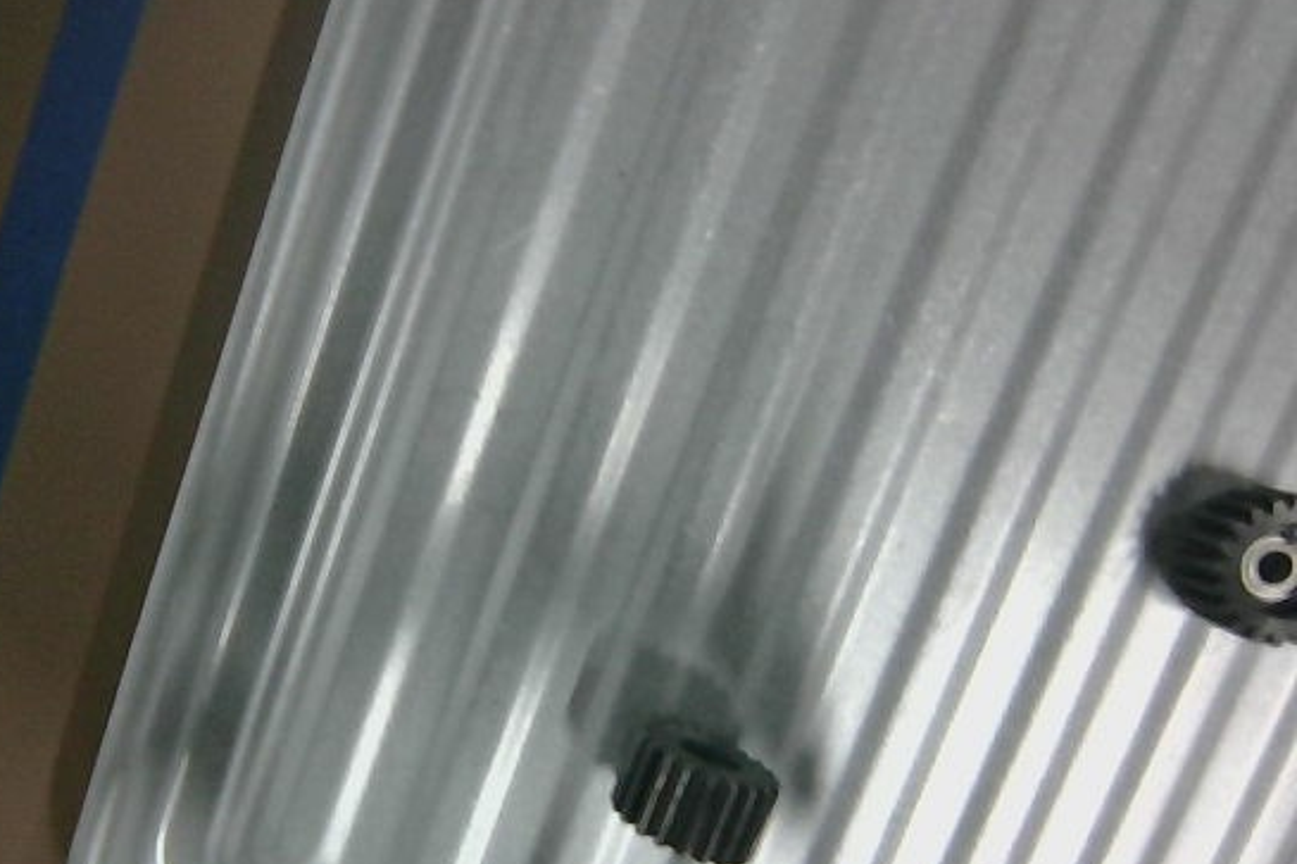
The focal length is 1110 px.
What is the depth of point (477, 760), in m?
0.17
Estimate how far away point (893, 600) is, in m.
0.16
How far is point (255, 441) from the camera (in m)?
0.16
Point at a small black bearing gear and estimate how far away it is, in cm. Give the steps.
Position in the image: (1226, 553)
Opposite edges: (1225, 491), (1225, 627)
Size in pixels = 627 − 491 = 136 px
Physical size ≈ 1.9 cm
Depth = focal length × physical size / size in pixels = 1110 × 1.9 / 136 = 15.5 cm
